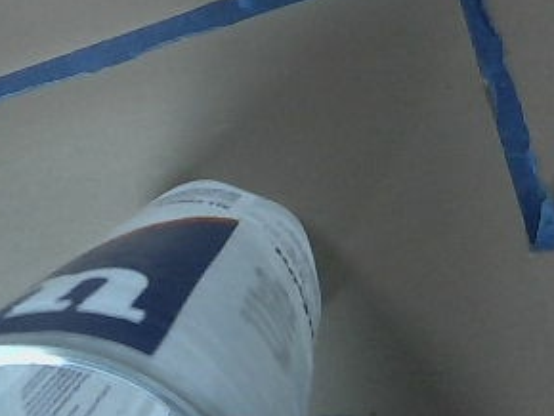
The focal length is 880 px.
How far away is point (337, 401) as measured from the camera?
1.125ft

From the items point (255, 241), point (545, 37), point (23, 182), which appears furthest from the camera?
point (23, 182)

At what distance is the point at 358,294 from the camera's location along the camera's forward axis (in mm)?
335

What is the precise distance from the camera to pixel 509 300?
331 millimetres

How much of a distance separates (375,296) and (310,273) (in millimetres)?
41

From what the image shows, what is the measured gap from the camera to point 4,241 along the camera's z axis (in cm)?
34.5

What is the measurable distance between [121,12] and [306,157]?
88mm

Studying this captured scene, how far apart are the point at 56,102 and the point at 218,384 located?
205mm

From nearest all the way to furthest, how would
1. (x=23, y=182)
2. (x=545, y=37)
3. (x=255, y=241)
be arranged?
1. (x=255, y=241)
2. (x=545, y=37)
3. (x=23, y=182)

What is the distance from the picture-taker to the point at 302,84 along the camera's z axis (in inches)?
12.77

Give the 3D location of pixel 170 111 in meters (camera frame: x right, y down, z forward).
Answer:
(-0.040, -0.036, 0.330)

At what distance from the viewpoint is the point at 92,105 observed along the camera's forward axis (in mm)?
332

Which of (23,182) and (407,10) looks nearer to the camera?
(407,10)

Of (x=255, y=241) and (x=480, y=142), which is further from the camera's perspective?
(x=480, y=142)

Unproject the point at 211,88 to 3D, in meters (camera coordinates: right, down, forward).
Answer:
(-0.025, -0.045, 0.327)

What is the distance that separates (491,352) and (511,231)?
45 millimetres

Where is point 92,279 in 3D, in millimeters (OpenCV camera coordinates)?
(-37, 15, 178)

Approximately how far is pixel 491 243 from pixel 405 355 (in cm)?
5.3

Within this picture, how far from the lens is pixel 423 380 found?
33.9 centimetres

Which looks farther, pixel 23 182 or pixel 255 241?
pixel 23 182

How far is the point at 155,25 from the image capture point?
0.33 meters

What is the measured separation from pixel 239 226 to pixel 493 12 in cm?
13.0

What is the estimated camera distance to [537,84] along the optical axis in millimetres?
317
